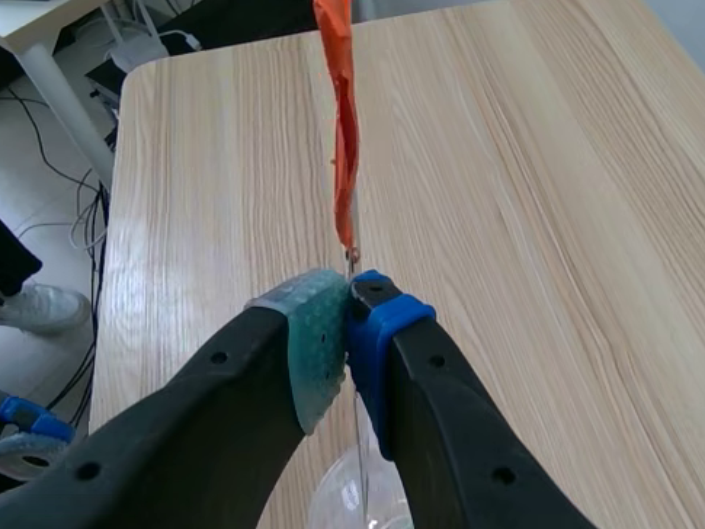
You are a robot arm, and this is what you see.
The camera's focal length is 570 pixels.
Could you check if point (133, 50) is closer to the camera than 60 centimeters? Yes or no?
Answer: No
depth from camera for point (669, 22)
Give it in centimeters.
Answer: Looks like 85.0 centimeters.
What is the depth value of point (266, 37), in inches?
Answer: It's roughly 43.1 inches from the lens.
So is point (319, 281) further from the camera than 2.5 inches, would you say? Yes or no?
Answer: Yes
